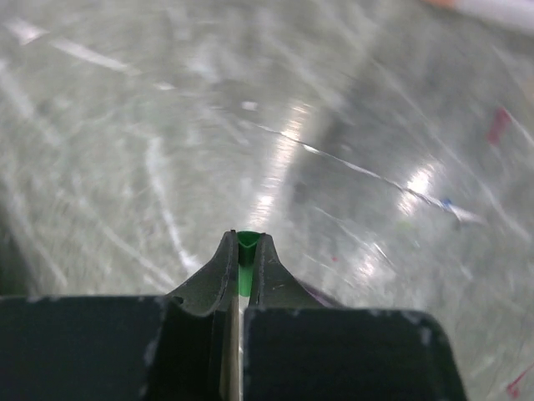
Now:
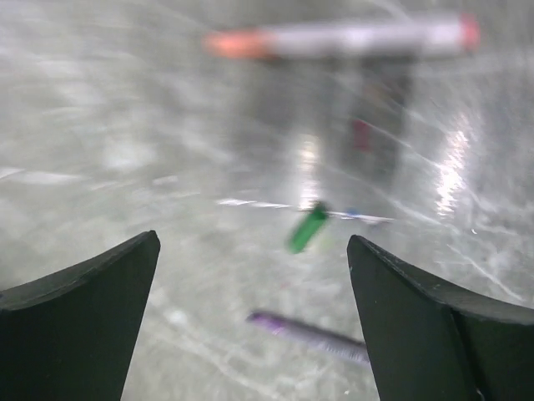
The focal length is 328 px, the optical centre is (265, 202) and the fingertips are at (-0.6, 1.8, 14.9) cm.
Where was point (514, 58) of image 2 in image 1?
out of view
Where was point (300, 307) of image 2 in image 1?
[341, 284]
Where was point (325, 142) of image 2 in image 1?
[457, 122]
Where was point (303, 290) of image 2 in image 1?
[353, 268]
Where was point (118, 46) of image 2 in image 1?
out of view
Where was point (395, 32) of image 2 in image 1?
out of view
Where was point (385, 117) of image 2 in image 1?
[530, 114]
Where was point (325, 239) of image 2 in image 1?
[404, 222]
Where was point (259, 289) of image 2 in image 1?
[307, 255]
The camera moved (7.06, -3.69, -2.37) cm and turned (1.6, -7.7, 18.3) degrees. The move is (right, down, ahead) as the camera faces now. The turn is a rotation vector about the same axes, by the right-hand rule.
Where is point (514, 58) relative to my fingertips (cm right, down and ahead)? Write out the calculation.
Match in image 1: out of view, so can't triangulate
Depth by eye ≈ 14.2 cm
Right of the camera = (x − centre x) × depth ÷ focal length = (514 − 265) × 14.2 ÷ 328 = 10.8 cm
Down from the camera = (y − centre y) × depth ÷ focal length = (58 − 202) × 14.2 ÷ 328 = -6.2 cm
Offset = (right, down, depth) − fingertips = (10.8, -6.2, 14.2) − (-0.6, 1.8, 14.9) = (11.4, -8.0, -0.7) cm
Between the fingers? no
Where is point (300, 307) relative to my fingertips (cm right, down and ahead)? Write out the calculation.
Match in image 1: (341, 284)
Lens distortion: small
With the camera's turn undone = (341, 284) rotated by (-1.6, 7.7, -18.3) degrees = (414, 261)
Disparity in x = 414 − 300 = 114 px
Pixels from centre = 414 − 265 = 149 px
Depth = (focal length × move right − pixels from centre × move ahead) ÷ disparity = (328 × 7.06 − 149 × (-2.37)) ÷ 114 = (2315.68 − (-353.13)) ÷ 114 = 2668.81 ÷ 114 = 23.4 cm
Right of the camera = (x − centre x) × depth ÷ focal length = (300 − 265) × 23.4 ÷ 328 = 2.5 cm
Down from the camera = (y − centre y) × depth ÷ focal length = (307 − 202) × 23.4 ÷ 328 = 7.5 cm
Offset = (right, down, depth) − fingertips = (2.5, 7.5, 23.4) − (-0.6, 1.8, 14.9) = (3.1, 5.7, 8.5) cm
Between the fingers? no
